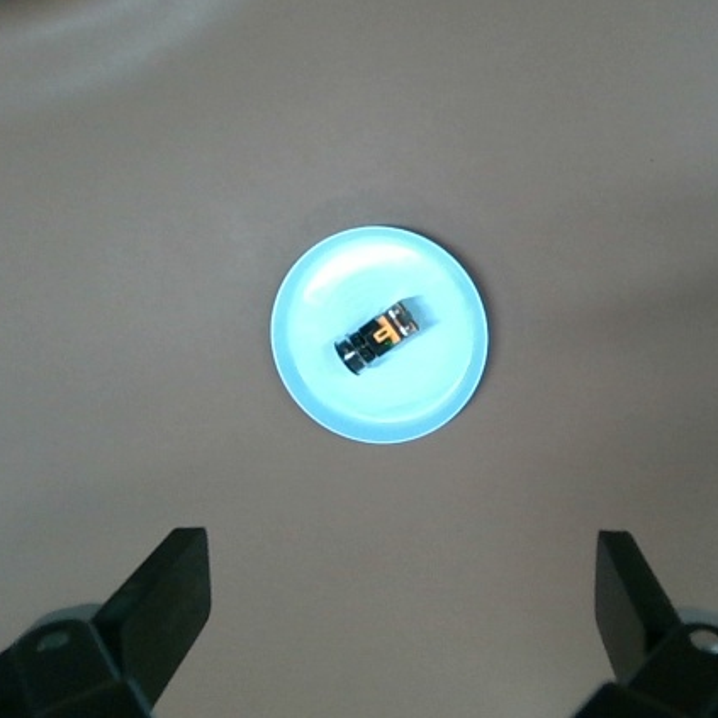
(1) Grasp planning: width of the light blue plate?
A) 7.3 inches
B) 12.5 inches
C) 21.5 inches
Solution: A) 7.3 inches
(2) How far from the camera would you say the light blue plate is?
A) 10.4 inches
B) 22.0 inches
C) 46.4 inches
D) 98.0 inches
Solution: B) 22.0 inches
